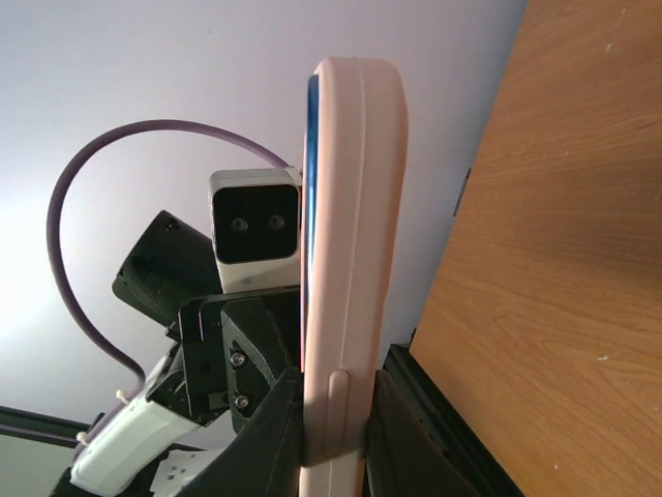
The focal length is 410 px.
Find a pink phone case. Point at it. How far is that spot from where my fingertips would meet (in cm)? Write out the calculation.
Where the fingertips would meet: at (336, 384), depth ≈ 9.6 cm
Pink phone case: at (362, 144), depth ≈ 5.9 cm
Ahead = object depth − fingertip depth = 5.9 − 9.6 = -3.7 cm
Right of the fingertips ≈ 0.3 cm
Down from the fingertips ≈ -4.7 cm
Straight-line distance = √(ahead² + right² + down²) = √((-3.7)² + 0.3² + (-4.7)²) = 6.0 cm
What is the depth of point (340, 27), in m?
0.657
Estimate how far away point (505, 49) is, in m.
0.687
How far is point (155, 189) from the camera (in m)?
0.656
